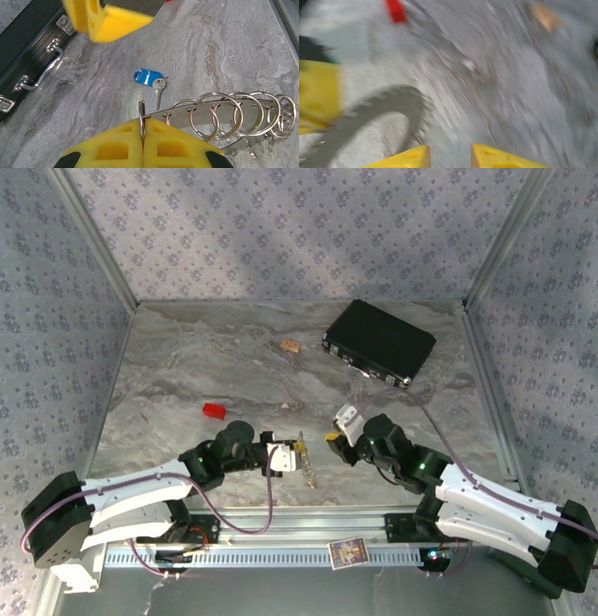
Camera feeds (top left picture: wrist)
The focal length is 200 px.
Along the approach vector, what's the offset from the TCP to the blue key at (148, 76)? (in inches)
6.7 inches.
Tell me the sideways distance I'd have to cover to line up with the blue key at (148, 76). (in inches)
Right: 0.4 inches.
